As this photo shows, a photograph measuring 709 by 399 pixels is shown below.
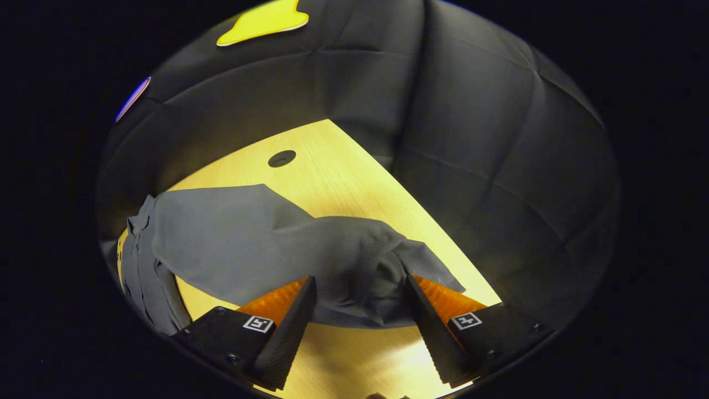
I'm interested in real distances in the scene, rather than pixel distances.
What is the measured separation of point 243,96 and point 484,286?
510 mm

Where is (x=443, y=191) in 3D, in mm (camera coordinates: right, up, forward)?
(229, 37, 422)

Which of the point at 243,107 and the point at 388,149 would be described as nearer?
the point at 243,107

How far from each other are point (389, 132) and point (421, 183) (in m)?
0.180

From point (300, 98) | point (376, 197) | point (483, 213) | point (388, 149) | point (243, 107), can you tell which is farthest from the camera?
point (388, 149)

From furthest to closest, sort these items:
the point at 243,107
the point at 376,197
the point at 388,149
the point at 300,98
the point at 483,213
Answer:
the point at 388,149, the point at 483,213, the point at 300,98, the point at 243,107, the point at 376,197

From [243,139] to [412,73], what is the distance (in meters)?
0.444

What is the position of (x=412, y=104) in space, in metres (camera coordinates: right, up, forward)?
(0.142, 0.279, 0.360)

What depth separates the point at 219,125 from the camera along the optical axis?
0.853 feet

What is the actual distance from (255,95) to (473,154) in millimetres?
491

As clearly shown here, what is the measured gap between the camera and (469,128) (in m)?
0.296

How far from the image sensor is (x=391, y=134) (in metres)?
0.447

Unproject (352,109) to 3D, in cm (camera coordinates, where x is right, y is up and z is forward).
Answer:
(-0.8, 26.4, 38.2)

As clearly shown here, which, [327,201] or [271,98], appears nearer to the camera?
[327,201]

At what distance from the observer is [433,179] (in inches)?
16.64

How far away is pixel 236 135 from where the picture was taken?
1.019 feet

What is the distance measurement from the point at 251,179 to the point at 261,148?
0.108m

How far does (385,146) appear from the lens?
474mm

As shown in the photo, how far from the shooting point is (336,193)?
0.745 feet

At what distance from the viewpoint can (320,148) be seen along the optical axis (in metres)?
0.296

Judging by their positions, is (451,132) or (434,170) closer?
(451,132)

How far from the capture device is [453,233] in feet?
1.552

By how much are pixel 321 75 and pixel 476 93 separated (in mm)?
333
